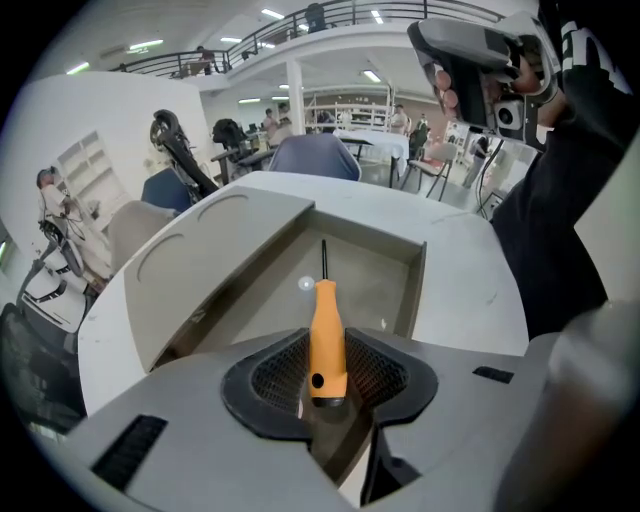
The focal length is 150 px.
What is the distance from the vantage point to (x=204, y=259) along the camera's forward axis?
0.411 ft

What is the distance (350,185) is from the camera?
1.088ft

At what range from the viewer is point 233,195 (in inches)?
8.41

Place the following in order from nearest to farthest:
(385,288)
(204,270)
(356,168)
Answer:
(204,270) < (385,288) < (356,168)

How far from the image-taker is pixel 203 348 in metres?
0.108

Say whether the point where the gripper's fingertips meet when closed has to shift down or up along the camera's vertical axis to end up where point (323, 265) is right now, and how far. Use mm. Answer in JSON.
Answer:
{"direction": "up", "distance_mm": 42}

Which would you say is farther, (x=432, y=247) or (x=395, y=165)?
(x=395, y=165)

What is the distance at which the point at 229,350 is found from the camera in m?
0.065

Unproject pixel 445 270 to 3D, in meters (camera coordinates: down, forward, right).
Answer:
(0.021, 0.164, 0.156)

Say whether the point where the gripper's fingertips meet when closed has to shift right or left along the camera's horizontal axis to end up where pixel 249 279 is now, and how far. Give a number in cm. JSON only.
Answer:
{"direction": "left", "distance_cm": 9.2}

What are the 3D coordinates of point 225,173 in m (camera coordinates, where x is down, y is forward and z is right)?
(-0.662, 1.016, -0.805)

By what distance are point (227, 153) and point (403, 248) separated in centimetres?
143.7

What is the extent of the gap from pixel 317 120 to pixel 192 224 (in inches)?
161.20

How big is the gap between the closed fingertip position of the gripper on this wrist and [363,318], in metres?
0.036

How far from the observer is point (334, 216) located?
0.581 feet

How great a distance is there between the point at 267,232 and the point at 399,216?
21.7 cm

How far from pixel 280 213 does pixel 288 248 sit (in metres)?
0.044

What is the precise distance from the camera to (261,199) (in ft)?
0.639

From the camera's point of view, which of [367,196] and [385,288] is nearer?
[385,288]

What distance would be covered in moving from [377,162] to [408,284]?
3.454 m

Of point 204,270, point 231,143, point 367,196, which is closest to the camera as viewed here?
point 204,270

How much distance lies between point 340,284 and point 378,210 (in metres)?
0.170

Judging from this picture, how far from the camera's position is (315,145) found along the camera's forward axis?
0.627 m

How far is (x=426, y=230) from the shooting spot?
0.713 feet

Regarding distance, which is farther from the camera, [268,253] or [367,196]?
[367,196]

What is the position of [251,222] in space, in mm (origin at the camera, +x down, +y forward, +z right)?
(-36, 159, -82)

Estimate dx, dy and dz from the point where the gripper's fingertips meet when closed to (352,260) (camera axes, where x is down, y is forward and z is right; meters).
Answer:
(-0.047, 0.065, 0.025)
